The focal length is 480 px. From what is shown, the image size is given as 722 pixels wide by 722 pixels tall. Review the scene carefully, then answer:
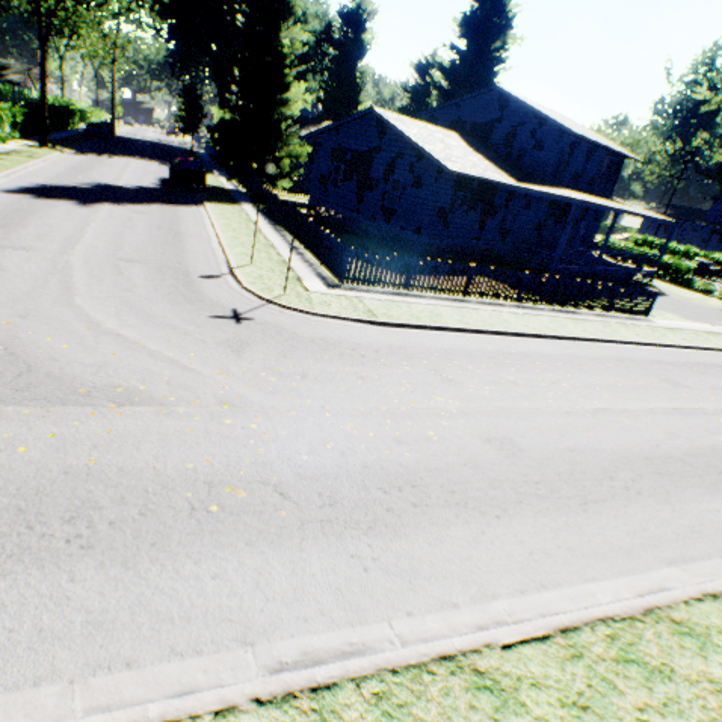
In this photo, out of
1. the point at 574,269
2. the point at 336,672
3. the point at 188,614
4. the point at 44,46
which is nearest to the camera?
the point at 336,672

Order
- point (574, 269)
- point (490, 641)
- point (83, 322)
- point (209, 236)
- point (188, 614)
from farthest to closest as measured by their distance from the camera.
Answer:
point (574, 269) → point (209, 236) → point (83, 322) → point (490, 641) → point (188, 614)

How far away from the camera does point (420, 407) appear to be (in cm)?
923

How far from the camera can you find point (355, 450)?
24.4ft

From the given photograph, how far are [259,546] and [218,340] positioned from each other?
556 centimetres

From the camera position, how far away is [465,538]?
20.4ft

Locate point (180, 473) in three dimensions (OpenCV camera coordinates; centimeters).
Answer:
(-229, 141, 615)

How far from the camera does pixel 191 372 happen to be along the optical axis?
8.55 m

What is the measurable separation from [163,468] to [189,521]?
99 centimetres

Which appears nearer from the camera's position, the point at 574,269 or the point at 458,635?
the point at 458,635

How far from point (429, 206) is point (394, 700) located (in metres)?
22.9

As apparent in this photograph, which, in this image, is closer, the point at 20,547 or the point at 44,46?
the point at 20,547

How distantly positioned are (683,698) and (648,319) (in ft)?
66.3

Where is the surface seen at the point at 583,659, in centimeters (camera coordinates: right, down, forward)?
(216, 288, 485)

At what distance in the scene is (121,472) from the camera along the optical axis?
595 centimetres

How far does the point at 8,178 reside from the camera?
2118 cm

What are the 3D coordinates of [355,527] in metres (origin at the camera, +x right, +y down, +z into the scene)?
(-0.07, 2.01, 5.96)

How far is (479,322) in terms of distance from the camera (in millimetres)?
15249

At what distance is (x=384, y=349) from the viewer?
11630mm

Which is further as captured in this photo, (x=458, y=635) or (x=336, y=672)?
(x=458, y=635)

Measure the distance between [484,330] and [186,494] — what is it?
10821mm

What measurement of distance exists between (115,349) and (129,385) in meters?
1.38

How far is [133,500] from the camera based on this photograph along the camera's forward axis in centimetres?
557
